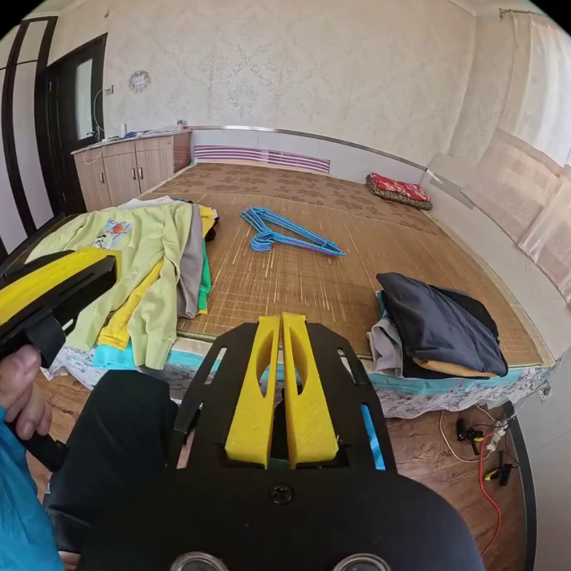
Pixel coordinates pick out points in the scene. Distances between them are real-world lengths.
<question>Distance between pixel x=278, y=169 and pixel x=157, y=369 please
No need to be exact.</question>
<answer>Just about 2.3 m.</answer>
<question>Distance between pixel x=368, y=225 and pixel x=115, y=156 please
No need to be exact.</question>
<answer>Just about 2.4 m.</answer>
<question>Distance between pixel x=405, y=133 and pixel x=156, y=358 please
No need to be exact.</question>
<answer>Just about 2.9 m.</answer>
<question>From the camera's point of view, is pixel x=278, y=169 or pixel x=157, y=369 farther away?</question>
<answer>Pixel x=278, y=169 is the more distant one.</answer>
